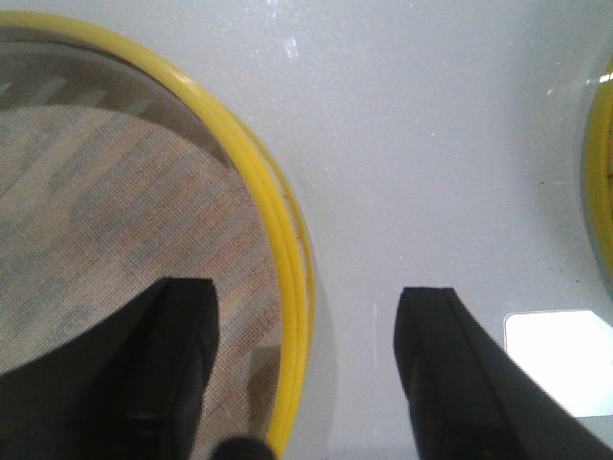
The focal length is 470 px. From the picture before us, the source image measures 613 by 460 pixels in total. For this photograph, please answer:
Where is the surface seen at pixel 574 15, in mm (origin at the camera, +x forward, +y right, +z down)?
(211, 119, -86)

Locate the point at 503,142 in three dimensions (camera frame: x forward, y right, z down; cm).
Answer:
(21.3, 8.8, -3.0)

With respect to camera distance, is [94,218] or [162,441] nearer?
[162,441]

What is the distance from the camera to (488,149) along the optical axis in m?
0.213

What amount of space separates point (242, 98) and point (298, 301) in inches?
4.12

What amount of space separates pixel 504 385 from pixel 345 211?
0.468ft

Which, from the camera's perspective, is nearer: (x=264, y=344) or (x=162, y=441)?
(x=162, y=441)

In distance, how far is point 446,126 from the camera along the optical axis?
0.703ft

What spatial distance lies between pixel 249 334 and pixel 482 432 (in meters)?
0.135

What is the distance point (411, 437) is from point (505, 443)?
164 millimetres

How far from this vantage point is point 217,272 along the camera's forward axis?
7.81 inches

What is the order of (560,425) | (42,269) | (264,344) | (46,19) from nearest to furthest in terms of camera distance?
(560,425) < (46,19) < (264,344) < (42,269)

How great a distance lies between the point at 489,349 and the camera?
3.47 inches

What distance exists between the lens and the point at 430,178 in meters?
0.215

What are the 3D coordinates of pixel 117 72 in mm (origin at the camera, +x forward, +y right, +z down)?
(192, -77, -55)

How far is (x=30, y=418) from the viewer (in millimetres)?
64

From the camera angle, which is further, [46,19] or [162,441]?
[46,19]

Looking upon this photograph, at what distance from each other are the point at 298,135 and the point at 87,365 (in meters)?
0.158

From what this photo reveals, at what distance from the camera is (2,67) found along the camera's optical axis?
196 millimetres

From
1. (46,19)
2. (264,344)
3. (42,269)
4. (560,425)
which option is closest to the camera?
(560,425)

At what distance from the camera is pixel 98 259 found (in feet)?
0.686

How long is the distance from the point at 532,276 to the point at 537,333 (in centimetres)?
2.5

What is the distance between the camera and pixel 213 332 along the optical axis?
10.5 centimetres
